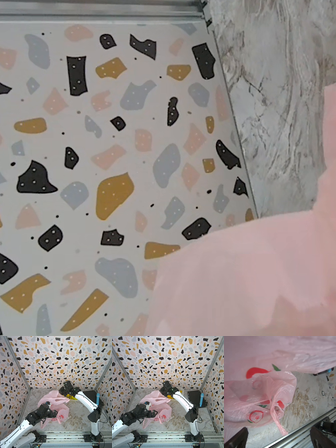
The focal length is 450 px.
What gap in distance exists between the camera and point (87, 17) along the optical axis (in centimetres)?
67.1

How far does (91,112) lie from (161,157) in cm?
11.0

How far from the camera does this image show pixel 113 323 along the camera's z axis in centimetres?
63.9

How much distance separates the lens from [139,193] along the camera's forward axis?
0.673m

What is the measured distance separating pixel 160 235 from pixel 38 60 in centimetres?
26.9

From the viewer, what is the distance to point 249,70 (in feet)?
1.918

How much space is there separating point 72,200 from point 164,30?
0.269m

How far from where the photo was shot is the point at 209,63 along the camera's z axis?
2.417ft

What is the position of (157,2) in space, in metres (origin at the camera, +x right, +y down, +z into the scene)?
(-0.012, -0.233, 0.692)

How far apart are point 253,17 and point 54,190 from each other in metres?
0.322

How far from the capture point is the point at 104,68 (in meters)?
0.680

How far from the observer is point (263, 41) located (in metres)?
0.543

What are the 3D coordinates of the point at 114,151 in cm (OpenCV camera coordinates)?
(-6.4, -2.4, 67.0)

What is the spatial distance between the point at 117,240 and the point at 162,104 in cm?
19.0

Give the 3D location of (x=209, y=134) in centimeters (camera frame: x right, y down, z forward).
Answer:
(6.7, -5.0, 71.8)

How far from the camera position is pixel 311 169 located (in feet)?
1.632

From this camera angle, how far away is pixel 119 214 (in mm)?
660

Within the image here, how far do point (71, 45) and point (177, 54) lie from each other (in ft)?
0.486
